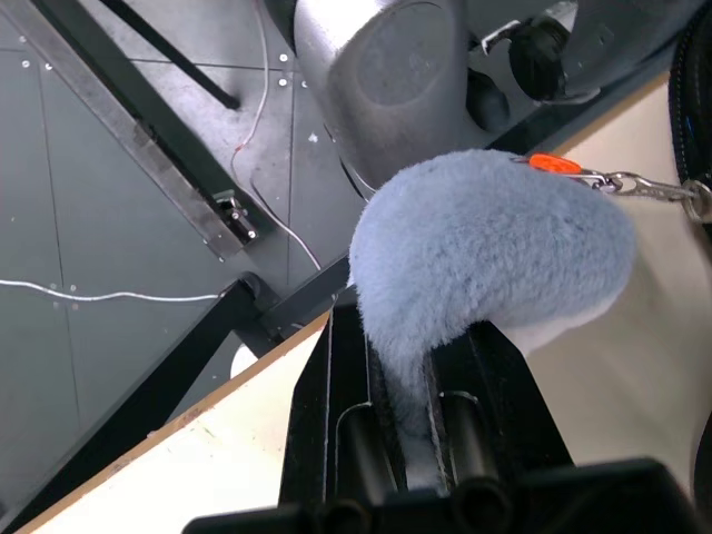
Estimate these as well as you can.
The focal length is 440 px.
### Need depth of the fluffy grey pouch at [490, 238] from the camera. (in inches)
Close to 3 in.

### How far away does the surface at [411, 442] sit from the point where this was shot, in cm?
Maybe 7 cm.

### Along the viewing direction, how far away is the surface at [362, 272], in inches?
Around 3 in.

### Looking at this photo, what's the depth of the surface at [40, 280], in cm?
Around 92 cm.

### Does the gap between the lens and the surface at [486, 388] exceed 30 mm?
yes

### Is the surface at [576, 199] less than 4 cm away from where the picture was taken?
no

